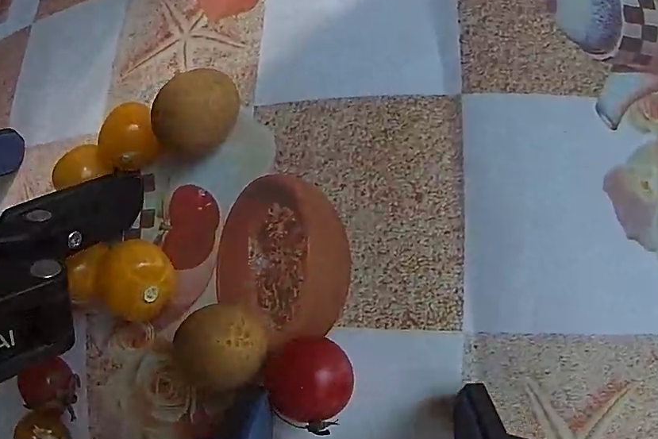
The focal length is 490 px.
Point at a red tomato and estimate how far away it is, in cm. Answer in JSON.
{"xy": [309, 379], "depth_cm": 11.7}
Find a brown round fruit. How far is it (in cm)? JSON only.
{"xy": [221, 340], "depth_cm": 11.7}
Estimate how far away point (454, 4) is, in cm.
13.1
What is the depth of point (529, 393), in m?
0.122
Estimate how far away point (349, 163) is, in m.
0.135
